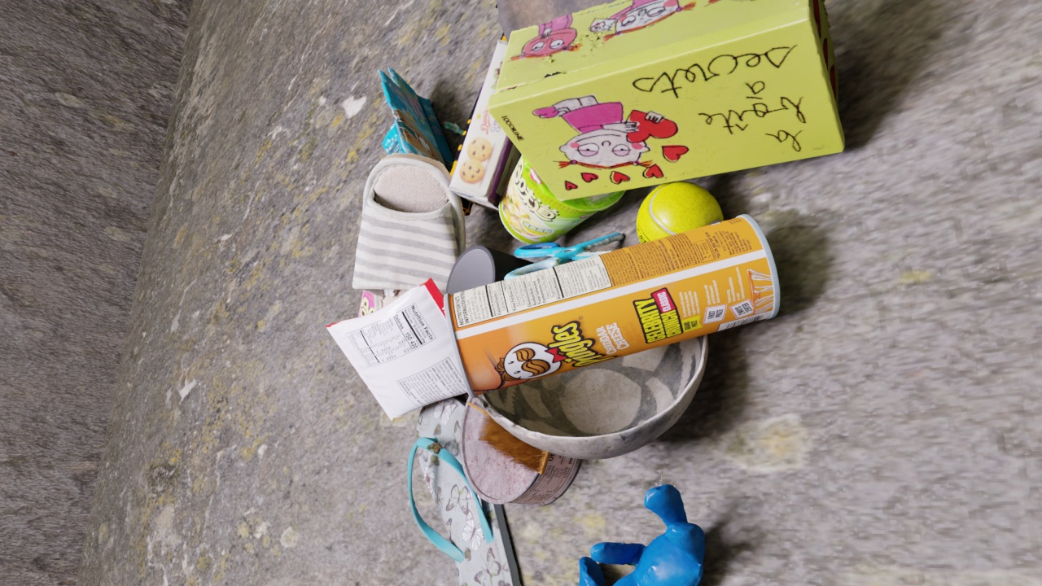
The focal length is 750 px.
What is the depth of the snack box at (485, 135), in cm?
74.3
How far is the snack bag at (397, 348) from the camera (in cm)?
77.2
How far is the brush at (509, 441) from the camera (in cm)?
65.6
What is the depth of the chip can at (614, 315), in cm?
51.9
